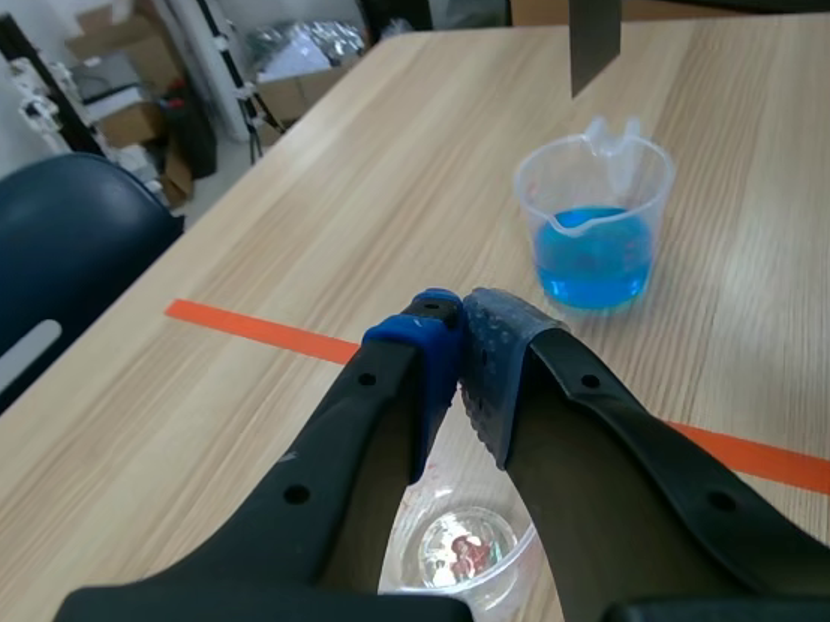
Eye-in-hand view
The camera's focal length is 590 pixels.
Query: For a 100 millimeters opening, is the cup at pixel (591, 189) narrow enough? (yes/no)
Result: Yes.
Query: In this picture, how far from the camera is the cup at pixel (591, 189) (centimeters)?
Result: Around 40.7 centimeters.
